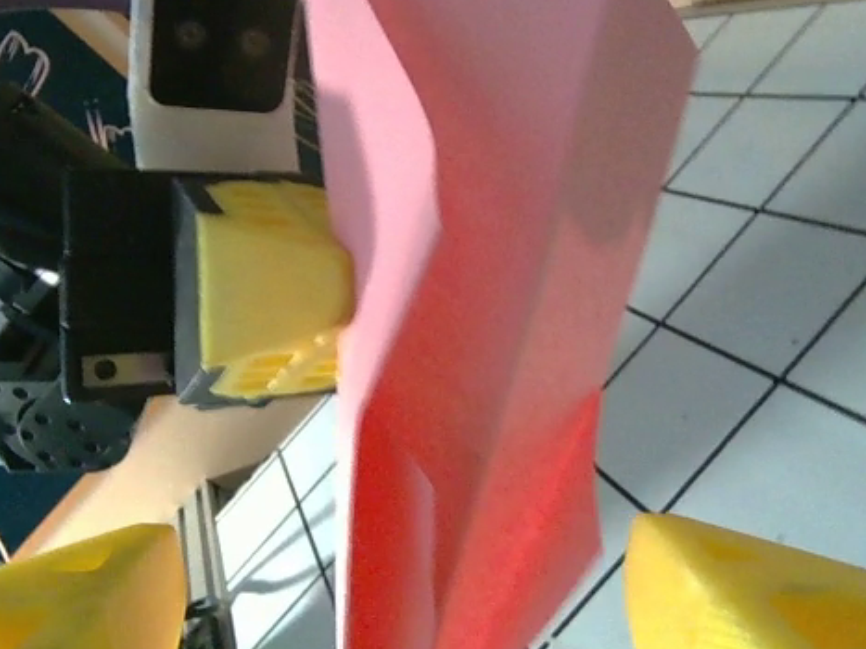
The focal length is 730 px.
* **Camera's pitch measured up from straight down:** 62°
